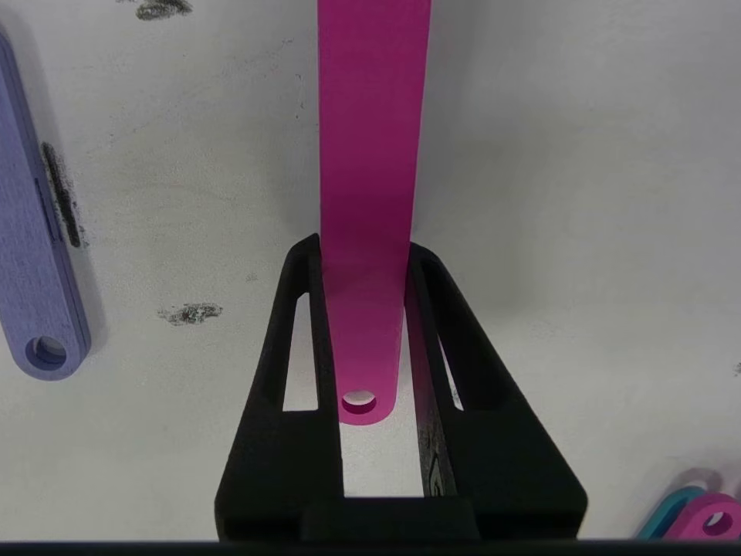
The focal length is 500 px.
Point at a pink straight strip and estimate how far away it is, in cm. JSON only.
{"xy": [370, 29], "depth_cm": 8.7}
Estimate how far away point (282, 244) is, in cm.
13.1
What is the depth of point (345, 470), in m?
0.157
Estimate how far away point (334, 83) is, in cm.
9.2
